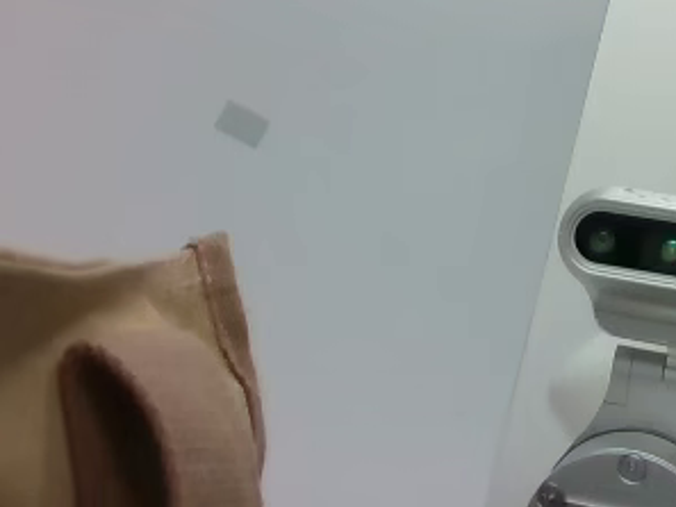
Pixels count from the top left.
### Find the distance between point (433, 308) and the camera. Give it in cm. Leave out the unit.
80.6

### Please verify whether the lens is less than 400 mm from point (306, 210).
nope

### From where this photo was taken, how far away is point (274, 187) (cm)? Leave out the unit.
82.2

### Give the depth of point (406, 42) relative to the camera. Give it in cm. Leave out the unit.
80.4

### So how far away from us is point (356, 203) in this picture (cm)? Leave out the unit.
81.3

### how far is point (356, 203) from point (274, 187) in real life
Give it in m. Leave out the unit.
0.050

